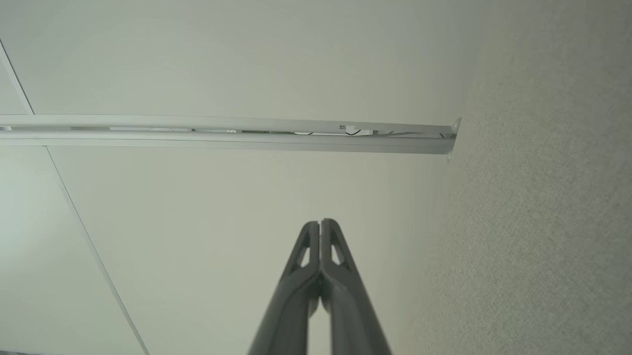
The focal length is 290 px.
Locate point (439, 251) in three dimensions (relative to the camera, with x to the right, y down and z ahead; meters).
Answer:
(0.163, 0.097, 0.367)

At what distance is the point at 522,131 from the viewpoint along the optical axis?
0.231 meters

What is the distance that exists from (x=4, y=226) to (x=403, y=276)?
1.294 metres

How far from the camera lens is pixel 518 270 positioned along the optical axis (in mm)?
215

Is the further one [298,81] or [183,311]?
[183,311]

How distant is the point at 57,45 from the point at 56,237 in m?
0.596

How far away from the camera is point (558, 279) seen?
176mm

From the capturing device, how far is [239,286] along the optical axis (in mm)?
916

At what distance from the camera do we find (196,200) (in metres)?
0.795

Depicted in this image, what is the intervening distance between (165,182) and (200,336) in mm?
650

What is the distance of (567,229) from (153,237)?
95.9 centimetres

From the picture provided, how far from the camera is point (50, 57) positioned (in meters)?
0.671

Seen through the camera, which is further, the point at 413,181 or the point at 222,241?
the point at 222,241

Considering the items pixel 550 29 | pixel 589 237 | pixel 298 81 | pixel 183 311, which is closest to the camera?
pixel 589 237

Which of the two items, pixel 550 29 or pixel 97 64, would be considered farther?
pixel 97 64

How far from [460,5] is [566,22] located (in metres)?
0.441

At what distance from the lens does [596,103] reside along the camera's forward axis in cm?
16.6

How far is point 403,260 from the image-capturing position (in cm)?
81.6

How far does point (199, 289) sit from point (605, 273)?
101.5cm

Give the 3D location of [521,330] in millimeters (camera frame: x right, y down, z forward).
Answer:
(155, 116, 201)

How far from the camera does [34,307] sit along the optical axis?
3.394ft

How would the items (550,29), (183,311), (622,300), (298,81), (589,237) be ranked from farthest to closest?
(183,311), (298,81), (550,29), (589,237), (622,300)

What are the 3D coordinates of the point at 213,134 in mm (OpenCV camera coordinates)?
(-255, -106, 724)
